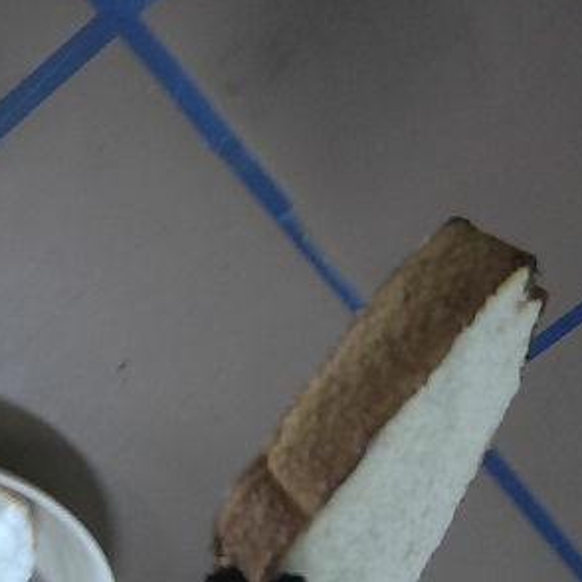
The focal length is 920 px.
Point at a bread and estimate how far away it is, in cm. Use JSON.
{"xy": [351, 495], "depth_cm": 15.6}
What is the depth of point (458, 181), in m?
0.367
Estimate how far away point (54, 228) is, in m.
0.346
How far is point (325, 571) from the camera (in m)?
0.157
